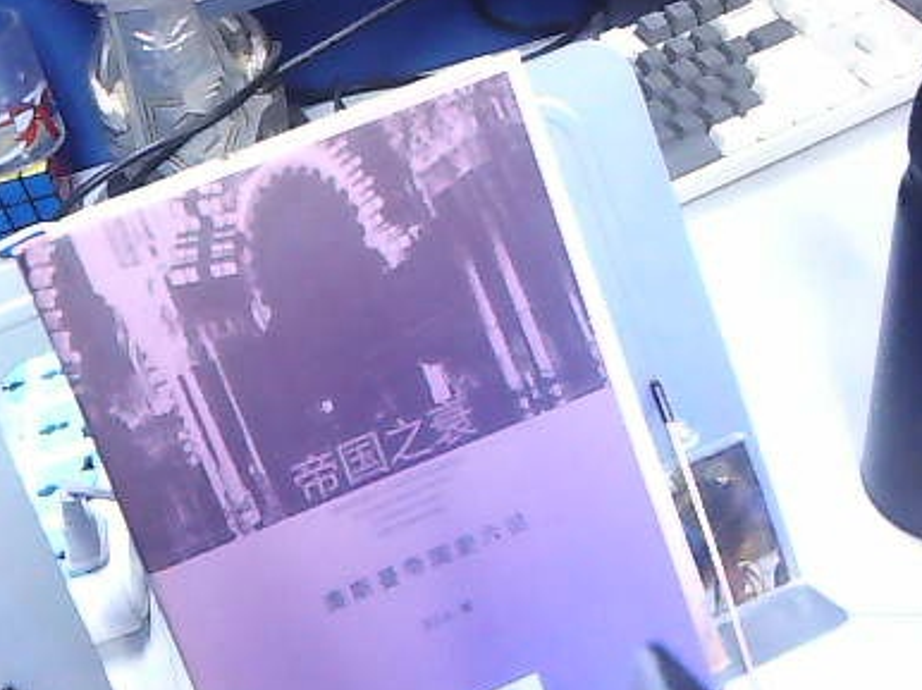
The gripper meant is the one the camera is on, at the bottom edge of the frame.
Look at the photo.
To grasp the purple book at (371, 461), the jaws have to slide right.
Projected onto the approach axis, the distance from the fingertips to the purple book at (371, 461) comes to 17.8 cm.
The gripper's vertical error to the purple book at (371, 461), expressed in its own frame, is 13.4 cm down.
